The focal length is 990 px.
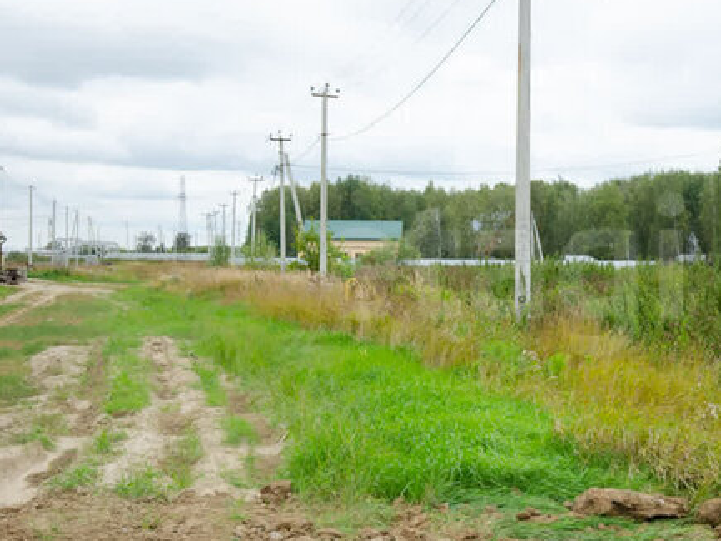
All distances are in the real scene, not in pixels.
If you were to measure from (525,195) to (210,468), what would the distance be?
27.3 ft

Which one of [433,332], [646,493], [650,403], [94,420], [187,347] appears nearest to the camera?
[646,493]

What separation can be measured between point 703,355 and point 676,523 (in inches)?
199

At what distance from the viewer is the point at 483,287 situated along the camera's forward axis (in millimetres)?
18586

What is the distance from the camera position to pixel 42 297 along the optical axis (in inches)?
1760

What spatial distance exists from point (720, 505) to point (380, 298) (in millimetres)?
13895

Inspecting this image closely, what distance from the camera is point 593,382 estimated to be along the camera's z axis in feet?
31.2

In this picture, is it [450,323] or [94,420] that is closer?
[94,420]

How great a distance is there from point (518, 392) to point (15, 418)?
5365 millimetres

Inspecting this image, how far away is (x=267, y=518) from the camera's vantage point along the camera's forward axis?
22.0 feet

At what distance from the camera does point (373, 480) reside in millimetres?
7353

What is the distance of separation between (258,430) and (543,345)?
410cm

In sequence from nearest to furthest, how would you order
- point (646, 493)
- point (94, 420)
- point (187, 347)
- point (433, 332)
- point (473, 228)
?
point (646, 493)
point (94, 420)
point (433, 332)
point (187, 347)
point (473, 228)

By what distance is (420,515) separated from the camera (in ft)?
21.6

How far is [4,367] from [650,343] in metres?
10.0

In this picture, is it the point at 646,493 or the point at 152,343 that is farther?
the point at 152,343

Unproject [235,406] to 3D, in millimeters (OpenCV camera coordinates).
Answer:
(-1436, 1618, 11914)

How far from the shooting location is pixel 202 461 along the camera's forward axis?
8.69 m

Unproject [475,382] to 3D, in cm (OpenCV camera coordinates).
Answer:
(129, 125, 1103)

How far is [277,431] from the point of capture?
10033mm

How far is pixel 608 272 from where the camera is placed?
58.5ft

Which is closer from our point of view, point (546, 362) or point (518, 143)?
point (546, 362)

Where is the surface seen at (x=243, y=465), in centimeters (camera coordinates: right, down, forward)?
(-97, 166, 853)
